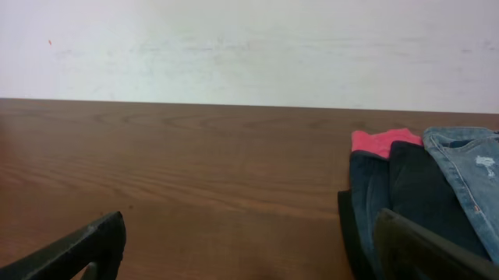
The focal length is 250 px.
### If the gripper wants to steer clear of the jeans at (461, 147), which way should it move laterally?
left

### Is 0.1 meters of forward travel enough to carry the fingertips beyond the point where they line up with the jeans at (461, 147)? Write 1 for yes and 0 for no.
0

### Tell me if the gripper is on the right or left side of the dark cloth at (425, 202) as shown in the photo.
left

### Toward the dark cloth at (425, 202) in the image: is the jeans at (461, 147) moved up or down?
down

